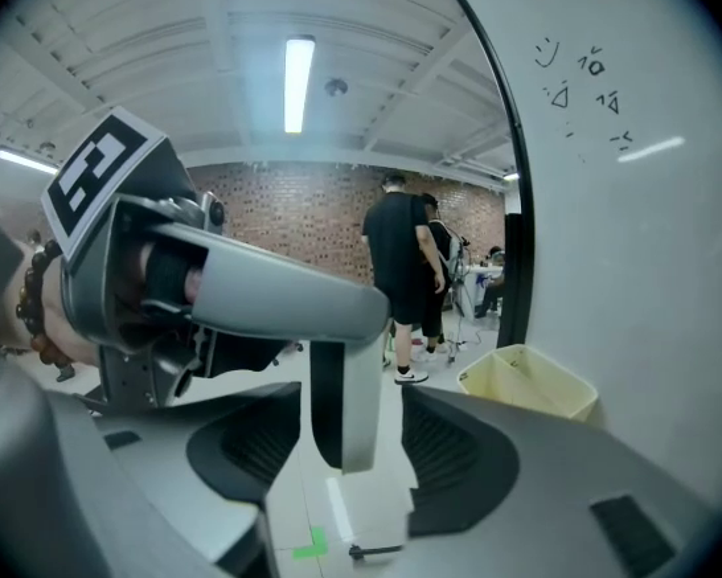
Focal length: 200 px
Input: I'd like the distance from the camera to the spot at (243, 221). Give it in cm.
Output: about 232.2 cm
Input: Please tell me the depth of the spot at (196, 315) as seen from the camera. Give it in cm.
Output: about 6.7 cm
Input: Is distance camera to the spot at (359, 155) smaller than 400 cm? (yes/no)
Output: yes
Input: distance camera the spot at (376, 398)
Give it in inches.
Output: about 4.1 in
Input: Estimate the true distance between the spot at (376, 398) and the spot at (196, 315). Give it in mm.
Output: about 97 mm
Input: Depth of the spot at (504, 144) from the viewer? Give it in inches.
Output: about 91.7 in
